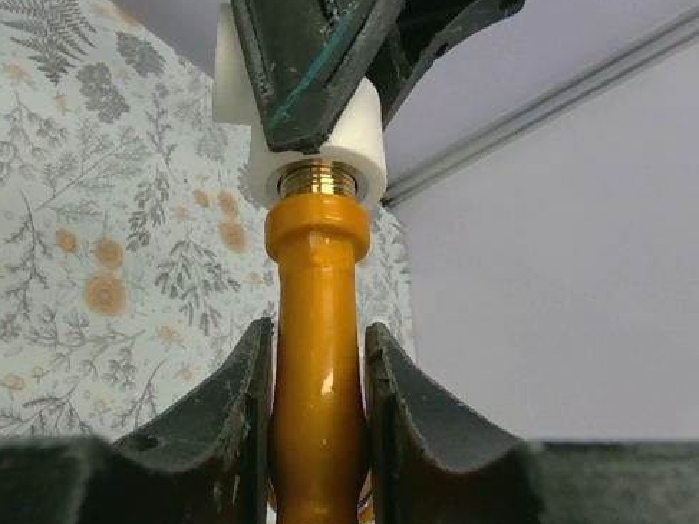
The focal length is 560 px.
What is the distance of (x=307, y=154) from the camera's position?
0.141 metres

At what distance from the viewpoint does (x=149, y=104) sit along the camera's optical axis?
605 mm

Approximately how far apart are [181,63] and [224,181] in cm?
15.7

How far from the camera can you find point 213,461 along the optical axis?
0.065 m

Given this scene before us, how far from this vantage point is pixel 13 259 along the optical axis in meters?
0.425

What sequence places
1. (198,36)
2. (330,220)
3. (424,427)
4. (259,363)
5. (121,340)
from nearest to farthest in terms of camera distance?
(424,427)
(259,363)
(330,220)
(121,340)
(198,36)

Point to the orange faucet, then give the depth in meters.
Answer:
(317, 353), 0.123 meters

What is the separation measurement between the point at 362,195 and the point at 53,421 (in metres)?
0.359

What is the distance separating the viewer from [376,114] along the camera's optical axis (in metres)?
0.157

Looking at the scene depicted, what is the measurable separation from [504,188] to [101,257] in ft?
1.926

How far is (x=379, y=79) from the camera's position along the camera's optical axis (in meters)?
0.184

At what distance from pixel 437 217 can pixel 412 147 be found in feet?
0.394

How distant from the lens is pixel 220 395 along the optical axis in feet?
0.307

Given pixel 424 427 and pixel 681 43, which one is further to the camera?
pixel 681 43

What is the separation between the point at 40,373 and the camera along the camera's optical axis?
40.9cm

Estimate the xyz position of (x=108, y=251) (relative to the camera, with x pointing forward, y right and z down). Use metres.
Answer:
(0.494, -0.216, -0.009)

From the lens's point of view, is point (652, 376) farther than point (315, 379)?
Yes

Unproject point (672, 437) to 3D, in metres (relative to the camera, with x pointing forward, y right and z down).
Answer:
(0.572, 0.326, 0.177)
